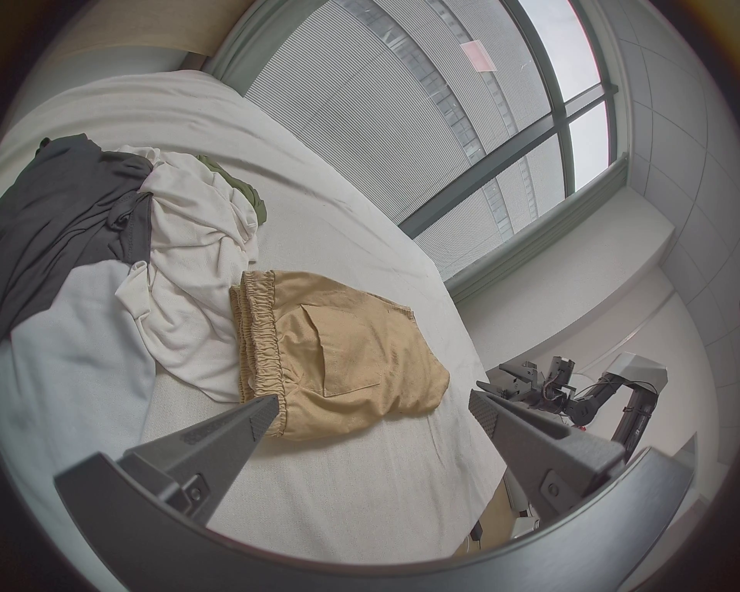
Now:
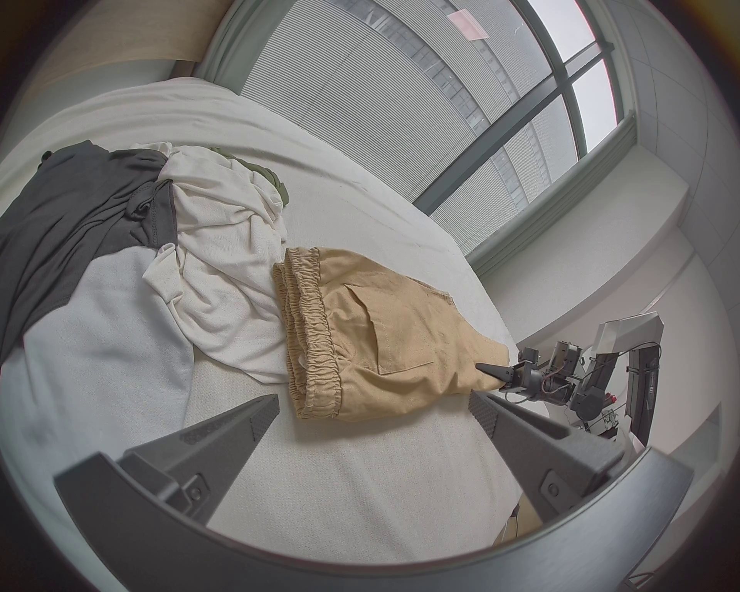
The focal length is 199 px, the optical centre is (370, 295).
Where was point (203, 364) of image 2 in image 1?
[164, 378]
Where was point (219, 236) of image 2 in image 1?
[188, 257]
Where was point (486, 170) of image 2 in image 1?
[473, 200]
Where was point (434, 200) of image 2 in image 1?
[421, 223]
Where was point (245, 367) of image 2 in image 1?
[200, 385]
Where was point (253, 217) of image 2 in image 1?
[224, 239]
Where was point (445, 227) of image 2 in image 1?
[428, 251]
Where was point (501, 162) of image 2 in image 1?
[491, 192]
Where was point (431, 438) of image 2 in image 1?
[378, 465]
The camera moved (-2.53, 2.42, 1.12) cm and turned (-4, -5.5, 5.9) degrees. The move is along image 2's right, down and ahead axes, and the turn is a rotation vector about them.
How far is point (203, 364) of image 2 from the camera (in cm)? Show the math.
In image 1: (164, 378)
Lens distortion: too large to triangulate
Estimated depth ≈ 12.3 cm
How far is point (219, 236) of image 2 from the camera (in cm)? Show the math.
In image 1: (188, 257)
Lens distortion: too large to triangulate
Estimated depth ≈ 15.3 cm
